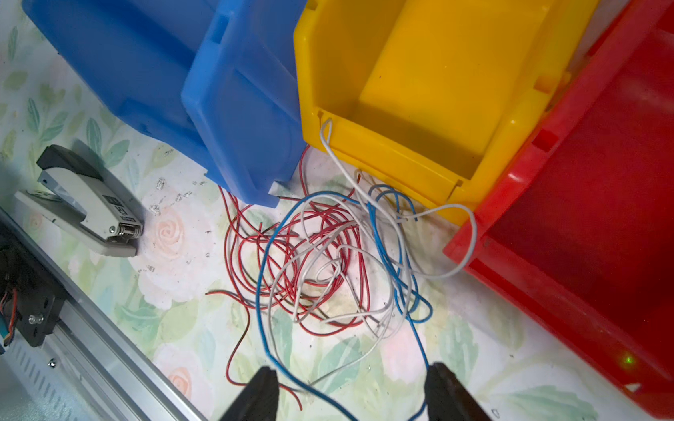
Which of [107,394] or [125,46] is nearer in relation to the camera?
[125,46]

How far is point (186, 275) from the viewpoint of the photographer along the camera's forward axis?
25.3cm

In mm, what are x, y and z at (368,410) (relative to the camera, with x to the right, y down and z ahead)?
(23, 135, 189)

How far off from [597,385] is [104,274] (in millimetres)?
422

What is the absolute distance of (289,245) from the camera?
0.219 m

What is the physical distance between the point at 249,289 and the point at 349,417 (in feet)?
0.391

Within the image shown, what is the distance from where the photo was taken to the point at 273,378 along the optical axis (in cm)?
8.3

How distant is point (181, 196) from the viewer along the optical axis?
263 millimetres

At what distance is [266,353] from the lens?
0.215 meters

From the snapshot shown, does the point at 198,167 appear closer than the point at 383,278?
No

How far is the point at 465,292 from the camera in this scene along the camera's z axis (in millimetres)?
175

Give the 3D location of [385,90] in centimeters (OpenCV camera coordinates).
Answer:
(3.7, -8.3, 20.3)

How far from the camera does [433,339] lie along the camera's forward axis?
179 mm

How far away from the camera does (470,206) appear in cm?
13.7

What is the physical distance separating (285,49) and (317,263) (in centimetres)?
13.5

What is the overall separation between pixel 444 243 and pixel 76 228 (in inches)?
12.94

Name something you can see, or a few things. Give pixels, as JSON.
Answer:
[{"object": "blue strand", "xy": [336, 404]}]

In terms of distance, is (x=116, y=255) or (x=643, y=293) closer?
(x=643, y=293)
